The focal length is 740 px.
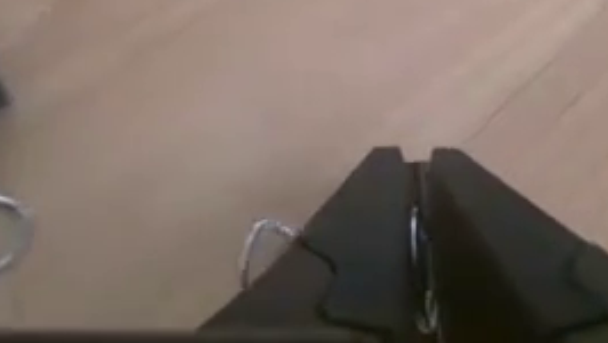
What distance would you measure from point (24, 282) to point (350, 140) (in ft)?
0.191

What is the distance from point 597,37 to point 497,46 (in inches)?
0.95

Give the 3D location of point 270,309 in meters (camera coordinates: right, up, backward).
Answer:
(-0.003, -0.011, -0.064)

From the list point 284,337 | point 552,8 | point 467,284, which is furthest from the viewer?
point 552,8

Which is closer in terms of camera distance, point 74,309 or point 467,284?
point 467,284

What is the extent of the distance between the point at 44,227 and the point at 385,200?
0.060 meters

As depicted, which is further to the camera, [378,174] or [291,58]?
[291,58]

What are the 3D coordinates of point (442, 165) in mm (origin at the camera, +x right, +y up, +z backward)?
(18, 1, -98)

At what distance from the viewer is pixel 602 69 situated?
0.150m

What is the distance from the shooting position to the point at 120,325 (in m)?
0.122

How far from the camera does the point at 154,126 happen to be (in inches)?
4.99

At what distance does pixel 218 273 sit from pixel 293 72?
0.037m

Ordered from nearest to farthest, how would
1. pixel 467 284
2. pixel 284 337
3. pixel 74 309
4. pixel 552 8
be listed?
pixel 284 337 → pixel 467 284 → pixel 74 309 → pixel 552 8

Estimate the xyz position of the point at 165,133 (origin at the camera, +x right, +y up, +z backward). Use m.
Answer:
(-0.023, 0.007, -0.127)

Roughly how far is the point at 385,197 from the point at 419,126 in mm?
53

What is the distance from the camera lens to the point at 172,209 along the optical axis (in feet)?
0.412

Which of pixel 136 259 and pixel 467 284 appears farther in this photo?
pixel 136 259

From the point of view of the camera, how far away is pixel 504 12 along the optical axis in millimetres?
146

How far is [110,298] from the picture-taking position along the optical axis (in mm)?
122

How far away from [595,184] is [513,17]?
0.122ft

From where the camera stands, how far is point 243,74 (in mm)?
132

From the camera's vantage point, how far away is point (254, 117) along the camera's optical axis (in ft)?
0.430

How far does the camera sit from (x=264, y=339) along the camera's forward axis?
0.038m
